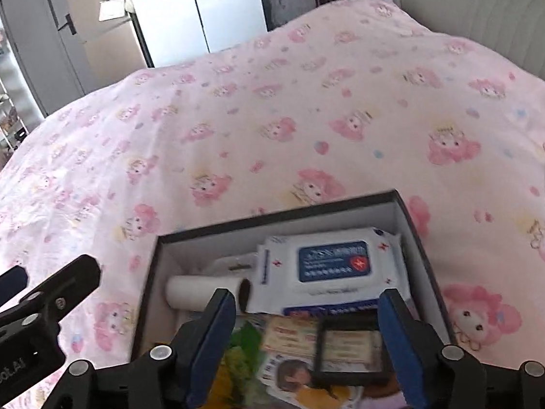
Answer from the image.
In this photo, the way the white roll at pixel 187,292 must go, left or right, to reach the alcohol wipes pack is right.
Moving the alcohol wipes pack over to the box at pixel 179,253 requires a horizontal shift in the frame to the left.
